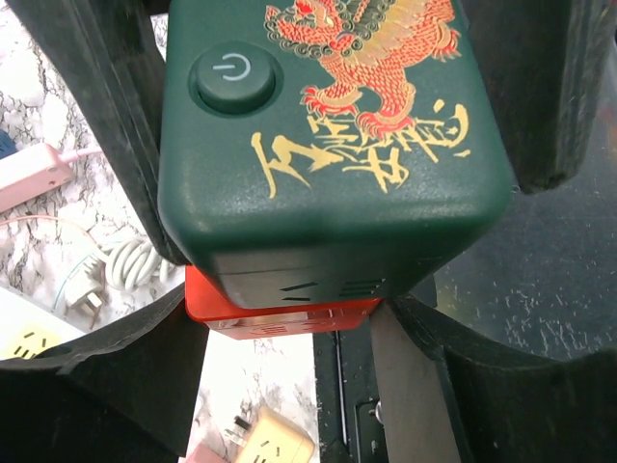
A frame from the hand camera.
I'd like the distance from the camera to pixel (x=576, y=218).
517 mm
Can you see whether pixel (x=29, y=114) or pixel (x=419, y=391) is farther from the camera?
Pixel (x=29, y=114)
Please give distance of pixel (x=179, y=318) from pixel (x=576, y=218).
578 mm
